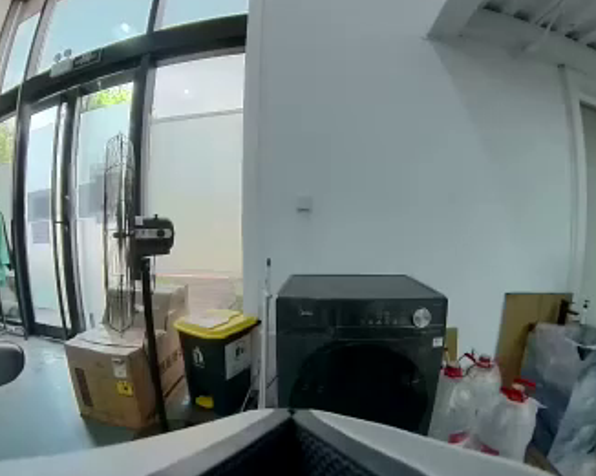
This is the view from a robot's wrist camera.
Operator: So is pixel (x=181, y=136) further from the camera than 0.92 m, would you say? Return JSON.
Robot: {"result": true}
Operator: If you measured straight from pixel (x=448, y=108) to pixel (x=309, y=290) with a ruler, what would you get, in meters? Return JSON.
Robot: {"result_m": 1.4}
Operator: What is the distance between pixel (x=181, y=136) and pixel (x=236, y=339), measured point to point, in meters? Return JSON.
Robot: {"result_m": 1.5}
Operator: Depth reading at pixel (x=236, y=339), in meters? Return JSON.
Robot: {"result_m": 1.4}
